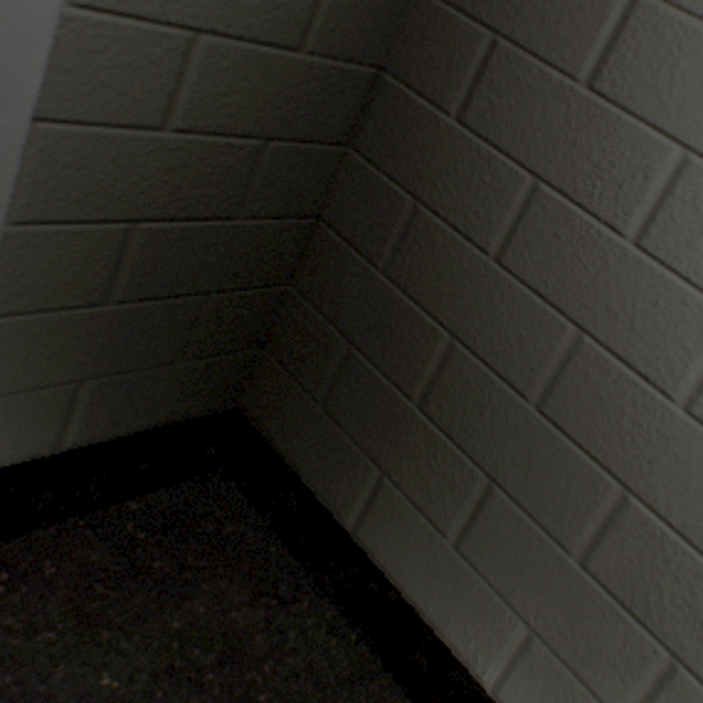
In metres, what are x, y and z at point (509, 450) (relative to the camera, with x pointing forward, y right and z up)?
(1.38, 0.28, -0.17)

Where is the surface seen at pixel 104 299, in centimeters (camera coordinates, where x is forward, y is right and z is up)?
(142, -40, 10)

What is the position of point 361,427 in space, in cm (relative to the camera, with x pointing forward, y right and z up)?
(163, 3, -14)

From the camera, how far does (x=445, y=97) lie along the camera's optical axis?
1.36 m

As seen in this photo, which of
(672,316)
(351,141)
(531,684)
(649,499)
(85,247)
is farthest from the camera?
(351,141)

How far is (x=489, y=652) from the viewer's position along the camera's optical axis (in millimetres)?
1482

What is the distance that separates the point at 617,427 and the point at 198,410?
0.93 metres

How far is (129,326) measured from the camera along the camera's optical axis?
1.50 meters

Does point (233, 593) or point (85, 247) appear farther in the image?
point (233, 593)

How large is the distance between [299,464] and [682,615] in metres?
0.85

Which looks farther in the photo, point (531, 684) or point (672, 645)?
point (531, 684)

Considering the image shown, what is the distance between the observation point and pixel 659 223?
112 cm

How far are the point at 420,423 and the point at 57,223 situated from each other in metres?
0.70

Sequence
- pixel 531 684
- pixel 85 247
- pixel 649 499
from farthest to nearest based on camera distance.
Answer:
pixel 531 684, pixel 85 247, pixel 649 499

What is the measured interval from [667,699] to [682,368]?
0.52 meters

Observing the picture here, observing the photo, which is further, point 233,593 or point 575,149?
point 233,593

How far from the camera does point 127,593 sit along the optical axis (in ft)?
4.67

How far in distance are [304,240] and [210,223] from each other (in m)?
0.25

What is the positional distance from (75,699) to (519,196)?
987 mm

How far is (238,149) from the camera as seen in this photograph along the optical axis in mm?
1370

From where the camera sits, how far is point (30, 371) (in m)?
1.43

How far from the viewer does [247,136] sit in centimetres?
137

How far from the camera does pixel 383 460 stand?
1.60 meters
